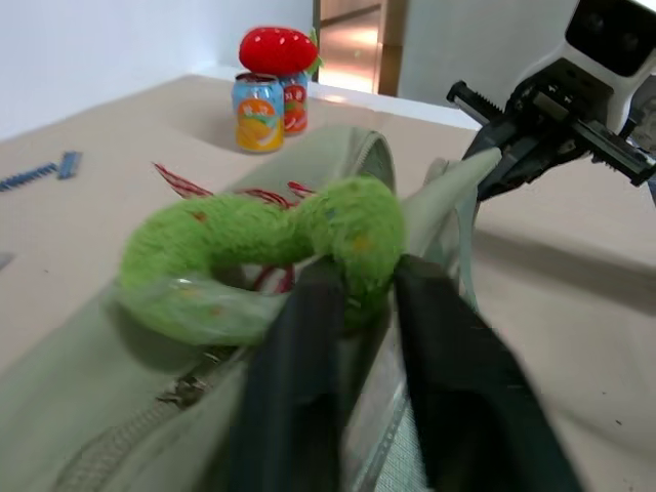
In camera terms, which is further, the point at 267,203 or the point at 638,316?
the point at 638,316

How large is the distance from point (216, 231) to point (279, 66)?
435mm

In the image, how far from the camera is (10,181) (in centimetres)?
41.6

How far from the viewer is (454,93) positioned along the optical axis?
0.239 m

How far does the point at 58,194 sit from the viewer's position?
412 millimetres

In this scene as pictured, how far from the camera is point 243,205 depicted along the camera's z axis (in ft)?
0.360

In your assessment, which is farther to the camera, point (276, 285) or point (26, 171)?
point (26, 171)

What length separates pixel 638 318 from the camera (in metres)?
0.308

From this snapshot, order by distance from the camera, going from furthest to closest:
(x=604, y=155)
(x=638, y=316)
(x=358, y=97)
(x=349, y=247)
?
1. (x=358, y=97)
2. (x=638, y=316)
3. (x=604, y=155)
4. (x=349, y=247)

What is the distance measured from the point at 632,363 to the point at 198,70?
82.9cm

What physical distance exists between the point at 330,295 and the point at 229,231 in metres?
0.045

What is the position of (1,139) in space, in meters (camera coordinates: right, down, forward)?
(-0.415, -0.134, 0.506)

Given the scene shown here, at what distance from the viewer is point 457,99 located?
24.0 cm

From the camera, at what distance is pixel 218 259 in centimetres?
11.0

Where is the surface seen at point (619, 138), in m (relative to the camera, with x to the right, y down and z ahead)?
(0.137, -0.051, 0.189)

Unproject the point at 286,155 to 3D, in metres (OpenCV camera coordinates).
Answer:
(-0.018, -0.038, 0.169)

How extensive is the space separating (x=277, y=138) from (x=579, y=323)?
0.380 m

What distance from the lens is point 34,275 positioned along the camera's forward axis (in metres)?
0.314

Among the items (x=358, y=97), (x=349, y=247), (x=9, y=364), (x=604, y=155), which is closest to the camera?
(x=349, y=247)

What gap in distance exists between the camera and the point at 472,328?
0.069 m

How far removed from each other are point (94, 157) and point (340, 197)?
491 mm

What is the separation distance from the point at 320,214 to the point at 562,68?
0.182 m

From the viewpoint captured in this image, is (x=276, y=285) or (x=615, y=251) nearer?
(x=276, y=285)
